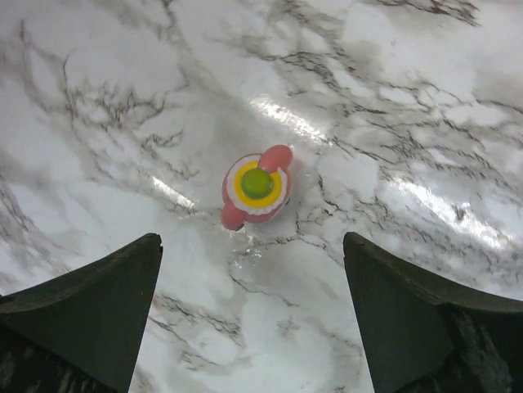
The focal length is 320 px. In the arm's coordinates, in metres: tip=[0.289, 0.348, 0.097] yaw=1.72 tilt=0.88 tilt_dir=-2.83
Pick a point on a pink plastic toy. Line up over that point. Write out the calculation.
Pink plastic toy: pixel (257, 183)
Going straight down, the gripper lands at: (277, 224)
Gap right in the image ≈ -0.001 m
Gap up in the image ≈ 0.026 m
Image right, in the arm's axes = (cos(yaw), sin(yaw)) = (cos(1.72), sin(1.72)) = (-0.149, 0.989)
Image up, in the arm's axes = (-sin(yaw), cos(yaw)) = (-0.989, -0.149)
Move = gap right × image right + gap up × image up = -0.001 × (-0.149, 0.989) + 0.026 × (-0.989, -0.149) = (-0.026, -0.005) m
Goal = tip + move = (0.289, 0.348) + (-0.026, -0.005) = (0.263, 0.343) m
Length of the move = √((-0.026)² + (-0.005)²) = 0.026 m
Already lined up (within 0.02 m)? 0.026 ≥ 0.02, so no
